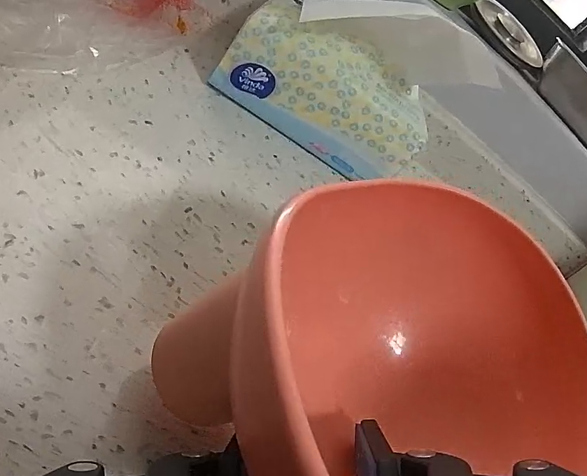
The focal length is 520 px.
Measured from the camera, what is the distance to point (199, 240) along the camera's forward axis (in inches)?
8.82

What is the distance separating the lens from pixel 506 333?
6.91 inches

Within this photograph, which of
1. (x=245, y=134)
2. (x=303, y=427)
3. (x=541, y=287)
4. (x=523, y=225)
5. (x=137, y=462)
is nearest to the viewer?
(x=303, y=427)

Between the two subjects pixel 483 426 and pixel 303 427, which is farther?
pixel 483 426

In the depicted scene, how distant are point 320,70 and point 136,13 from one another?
12.4 centimetres

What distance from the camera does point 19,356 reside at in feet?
0.481

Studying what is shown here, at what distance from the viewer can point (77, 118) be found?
0.226 metres

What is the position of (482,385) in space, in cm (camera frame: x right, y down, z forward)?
(6.8, 5.2, 17.3)

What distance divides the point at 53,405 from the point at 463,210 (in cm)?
14.6

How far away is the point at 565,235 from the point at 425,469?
0.396 metres

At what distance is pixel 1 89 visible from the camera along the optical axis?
209 mm

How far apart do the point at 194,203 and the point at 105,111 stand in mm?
67

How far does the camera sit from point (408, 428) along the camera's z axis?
0.167 m

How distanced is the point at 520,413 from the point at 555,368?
0.020 meters

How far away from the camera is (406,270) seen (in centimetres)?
17.2

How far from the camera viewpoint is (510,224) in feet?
0.546

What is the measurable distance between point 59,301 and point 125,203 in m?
0.059

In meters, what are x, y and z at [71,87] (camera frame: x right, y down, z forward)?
(-0.111, -0.078, 0.237)

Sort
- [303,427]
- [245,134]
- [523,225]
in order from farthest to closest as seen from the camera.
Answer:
1. [523,225]
2. [245,134]
3. [303,427]

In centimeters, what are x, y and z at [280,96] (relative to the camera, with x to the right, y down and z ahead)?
(-0.8, -8.4, 29.8)

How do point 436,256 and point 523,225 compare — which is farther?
point 523,225

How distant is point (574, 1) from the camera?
1.632 ft
